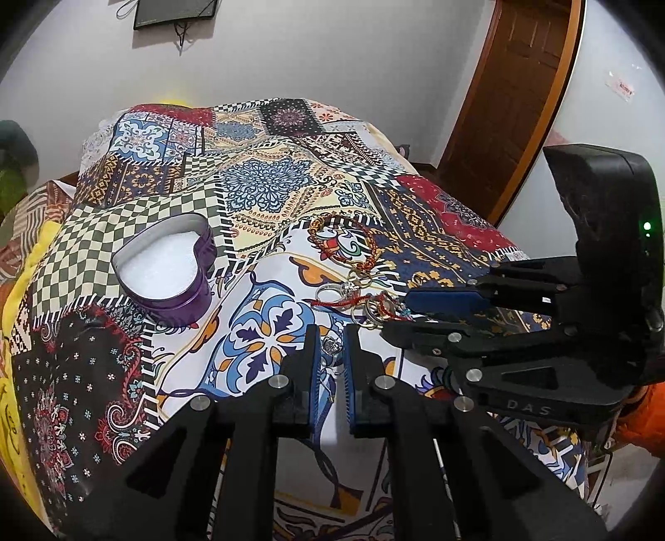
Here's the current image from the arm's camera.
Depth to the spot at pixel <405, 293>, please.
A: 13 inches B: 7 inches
B: 7 inches
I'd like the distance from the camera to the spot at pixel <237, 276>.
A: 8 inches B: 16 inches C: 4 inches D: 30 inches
A: 8 inches
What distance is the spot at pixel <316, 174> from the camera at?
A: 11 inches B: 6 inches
A: 11 inches
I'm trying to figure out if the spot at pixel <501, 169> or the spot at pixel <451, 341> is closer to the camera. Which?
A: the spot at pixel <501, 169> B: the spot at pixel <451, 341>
B: the spot at pixel <451, 341>
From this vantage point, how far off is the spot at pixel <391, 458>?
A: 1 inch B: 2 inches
B: 2 inches
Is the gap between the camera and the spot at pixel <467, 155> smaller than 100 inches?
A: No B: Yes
B: Yes
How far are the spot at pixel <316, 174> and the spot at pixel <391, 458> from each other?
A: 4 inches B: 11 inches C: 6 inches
B: 11 inches
